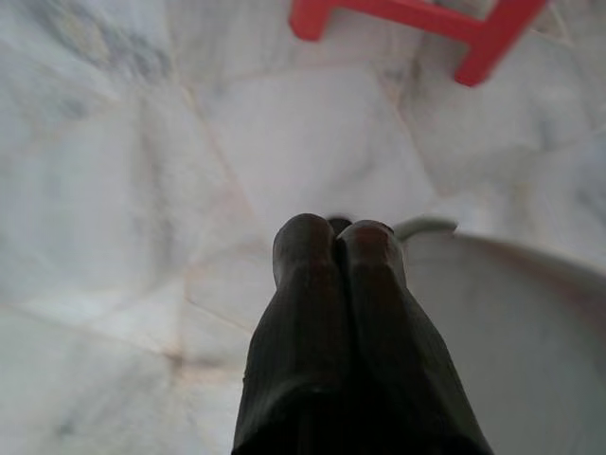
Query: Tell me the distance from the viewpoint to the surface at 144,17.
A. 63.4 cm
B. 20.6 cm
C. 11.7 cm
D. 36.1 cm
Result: A
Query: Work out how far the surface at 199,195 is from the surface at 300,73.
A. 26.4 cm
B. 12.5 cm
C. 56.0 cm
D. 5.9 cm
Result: A
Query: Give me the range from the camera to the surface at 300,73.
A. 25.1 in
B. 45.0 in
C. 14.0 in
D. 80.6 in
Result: A
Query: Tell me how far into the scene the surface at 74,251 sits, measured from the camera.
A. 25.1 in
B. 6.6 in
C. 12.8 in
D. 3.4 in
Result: A
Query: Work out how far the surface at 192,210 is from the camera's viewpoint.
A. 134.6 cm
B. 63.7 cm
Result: B
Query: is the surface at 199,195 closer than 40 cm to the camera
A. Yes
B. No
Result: B
